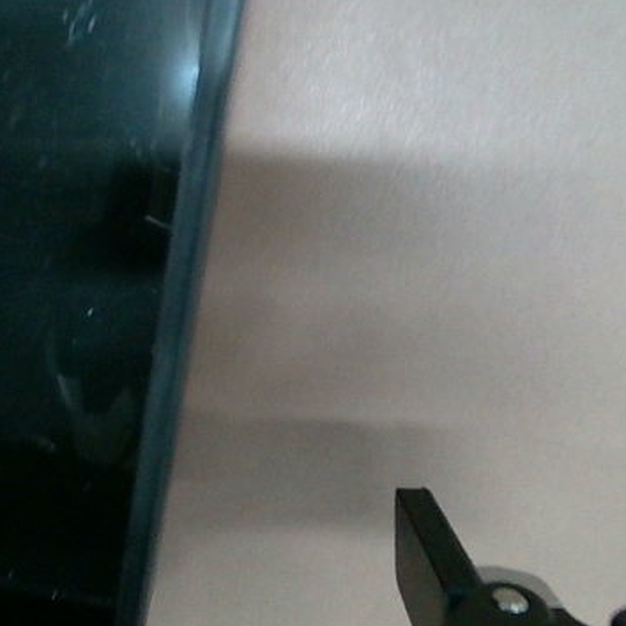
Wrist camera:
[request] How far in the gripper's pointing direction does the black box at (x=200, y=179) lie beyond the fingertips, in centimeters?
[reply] That'd be 1.6 cm.
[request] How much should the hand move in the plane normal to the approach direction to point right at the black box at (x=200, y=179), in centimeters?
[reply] Move the gripper 0.1 cm right and 7.7 cm up.
